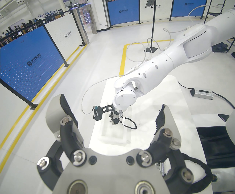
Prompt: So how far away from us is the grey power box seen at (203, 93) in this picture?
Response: Roughly 117.3 cm.

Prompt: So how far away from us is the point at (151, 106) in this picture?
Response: Roughly 59.1 cm.

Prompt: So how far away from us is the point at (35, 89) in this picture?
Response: Roughly 177.7 cm.

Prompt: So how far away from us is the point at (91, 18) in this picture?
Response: Roughly 382.9 cm.

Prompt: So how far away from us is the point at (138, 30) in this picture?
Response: Roughly 347.3 cm.

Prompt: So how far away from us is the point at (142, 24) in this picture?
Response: Roughly 394.3 cm.

